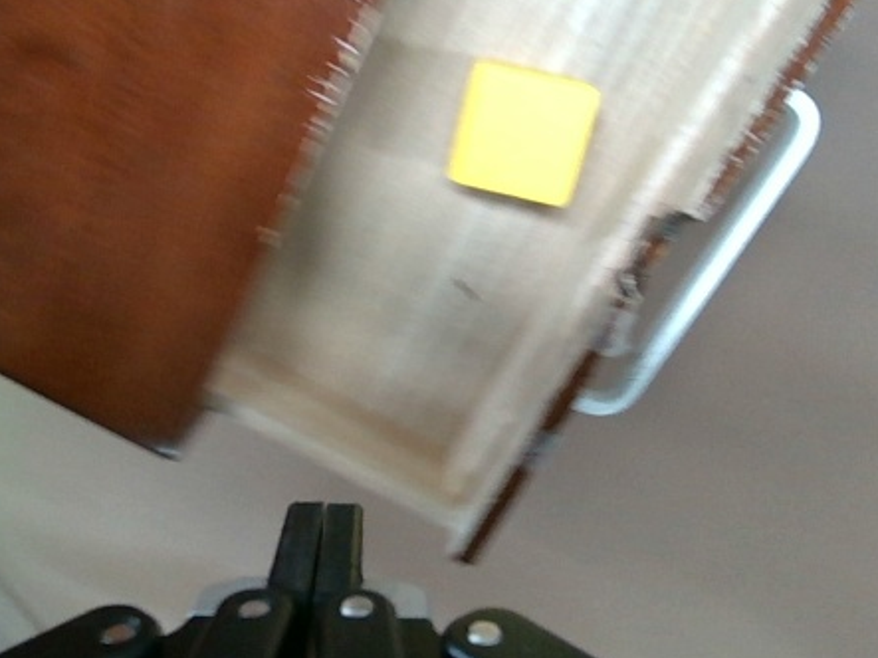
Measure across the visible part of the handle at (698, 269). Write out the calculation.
Physical size ≈ 16.1 cm
Edge pixels: (596, 416), (813, 106)
Size in pixels = √((813 − 596)² + (416 − 106)²) = 378 px
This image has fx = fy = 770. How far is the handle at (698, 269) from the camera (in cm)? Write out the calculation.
Depth = focal length × physical size / size in pixels = 770 × 16.1 / 378 = 32.8 cm
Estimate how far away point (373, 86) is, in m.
0.35
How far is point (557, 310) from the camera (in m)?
0.36
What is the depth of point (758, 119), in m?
0.28
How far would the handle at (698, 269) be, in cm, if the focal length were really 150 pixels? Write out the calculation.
Depth = focal length × physical size / size in pixels = 150 × 16.1 / 378 = 6.4 cm
